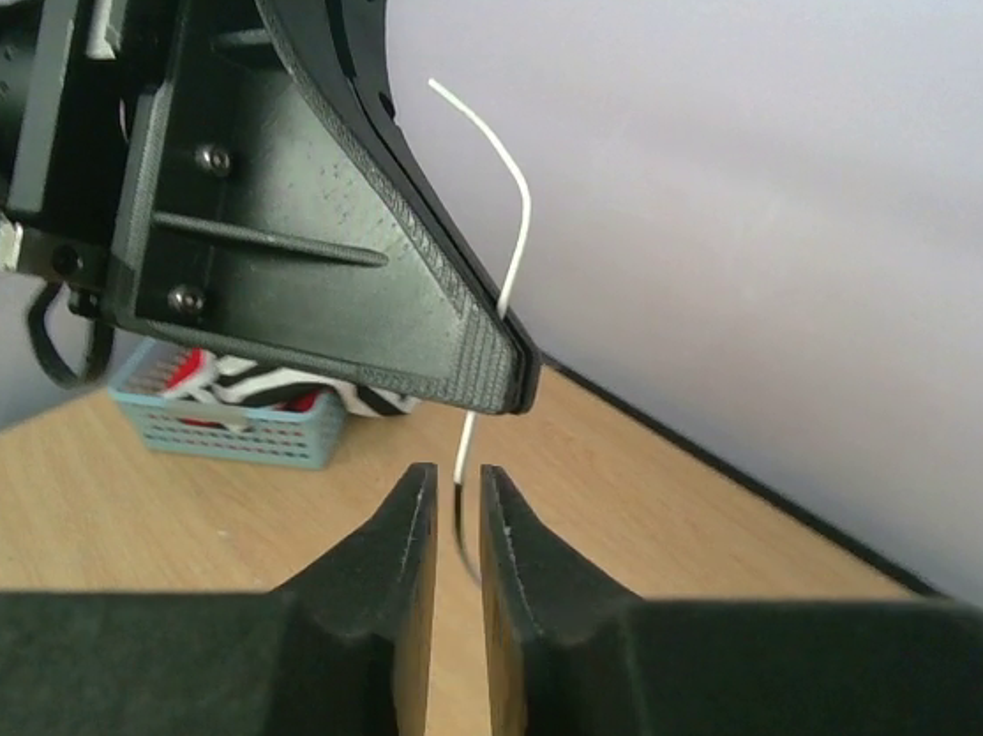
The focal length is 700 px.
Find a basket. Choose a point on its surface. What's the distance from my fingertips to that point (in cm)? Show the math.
Where the fingertips would meet: pixel (452, 482), depth ≈ 14.9 cm
Basket: pixel (260, 436), depth ≈ 65.7 cm
Forward = object depth - fingertip depth = 65.7 - 14.9 = 50.8 cm
Right of the fingertips ≈ -20.2 cm
Down from the fingertips ≈ 1.9 cm
Total distance = sqrt(forward^2 + right^2 + down^2) = sqrt(50.8^2 + (-20.2)^2 + 1.9^2) = 54.7 cm
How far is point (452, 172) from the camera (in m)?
0.838
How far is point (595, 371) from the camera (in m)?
0.804
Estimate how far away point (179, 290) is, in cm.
14.2
